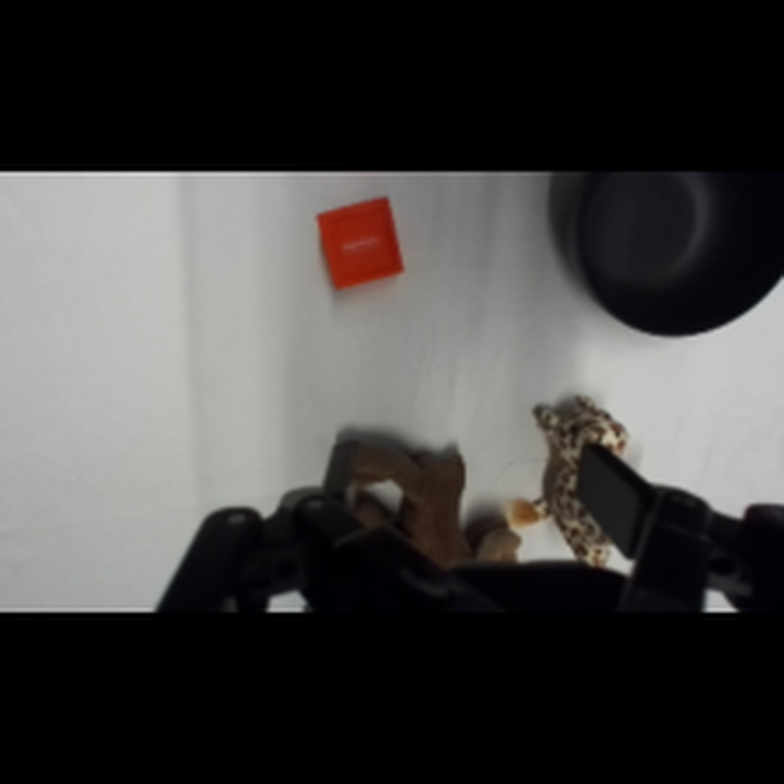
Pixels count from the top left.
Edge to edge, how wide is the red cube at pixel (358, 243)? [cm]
5.5 centimetres.
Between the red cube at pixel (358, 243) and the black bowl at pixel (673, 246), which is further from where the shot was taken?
The black bowl.
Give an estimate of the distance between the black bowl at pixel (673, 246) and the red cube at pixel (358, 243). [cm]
27.7 centimetres.
